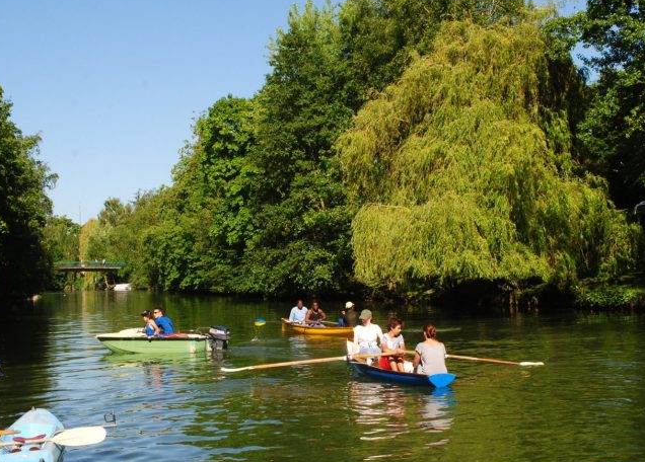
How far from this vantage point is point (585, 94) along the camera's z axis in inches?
1332

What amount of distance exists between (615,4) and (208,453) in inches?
1002

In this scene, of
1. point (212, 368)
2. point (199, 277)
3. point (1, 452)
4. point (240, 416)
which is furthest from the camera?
point (199, 277)

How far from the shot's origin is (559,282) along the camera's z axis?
1245 inches

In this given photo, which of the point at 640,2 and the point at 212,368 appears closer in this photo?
the point at 212,368

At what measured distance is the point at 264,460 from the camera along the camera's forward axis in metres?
11.5

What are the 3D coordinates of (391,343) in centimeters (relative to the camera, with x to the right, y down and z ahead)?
(157, 255, 1835)

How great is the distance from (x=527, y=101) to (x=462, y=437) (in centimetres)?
2312

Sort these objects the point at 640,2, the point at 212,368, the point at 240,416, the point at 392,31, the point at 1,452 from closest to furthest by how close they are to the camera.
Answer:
1. the point at 1,452
2. the point at 240,416
3. the point at 212,368
4. the point at 640,2
5. the point at 392,31

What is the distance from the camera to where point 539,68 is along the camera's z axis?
32.8 meters

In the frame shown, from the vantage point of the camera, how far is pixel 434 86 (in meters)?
32.6

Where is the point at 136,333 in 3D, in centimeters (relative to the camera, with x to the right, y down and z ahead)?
(-577, 319, 2522)

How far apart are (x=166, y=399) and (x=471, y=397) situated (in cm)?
620

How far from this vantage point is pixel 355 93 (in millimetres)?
49613

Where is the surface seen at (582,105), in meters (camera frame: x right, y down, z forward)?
(10.80, -5.20, 33.71)

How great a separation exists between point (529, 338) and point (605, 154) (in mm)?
10865

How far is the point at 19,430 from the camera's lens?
11584 mm

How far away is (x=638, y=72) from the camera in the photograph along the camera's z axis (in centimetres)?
2863

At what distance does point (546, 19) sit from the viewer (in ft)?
111

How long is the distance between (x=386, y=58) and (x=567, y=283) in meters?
19.5

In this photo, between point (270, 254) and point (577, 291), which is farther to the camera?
point (270, 254)

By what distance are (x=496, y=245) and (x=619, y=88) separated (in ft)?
23.9

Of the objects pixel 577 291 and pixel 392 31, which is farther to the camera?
pixel 392 31
